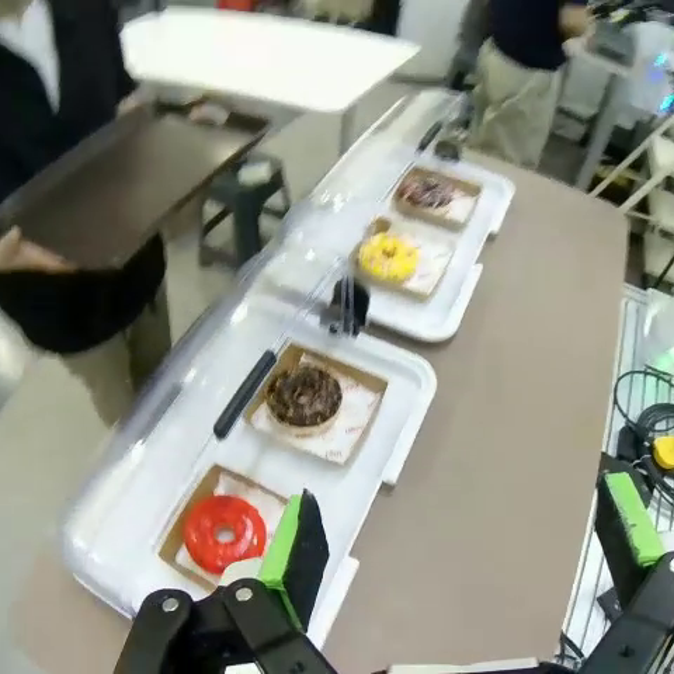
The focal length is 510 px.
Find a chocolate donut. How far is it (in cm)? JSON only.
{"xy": [305, 396], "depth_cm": 61.5}
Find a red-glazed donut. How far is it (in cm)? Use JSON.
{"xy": [214, 516], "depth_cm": 49.9}
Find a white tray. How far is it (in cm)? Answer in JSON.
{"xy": [124, 513], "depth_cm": 36.3}
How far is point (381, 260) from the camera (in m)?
0.770
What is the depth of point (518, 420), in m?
0.676
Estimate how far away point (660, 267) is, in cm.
216.9
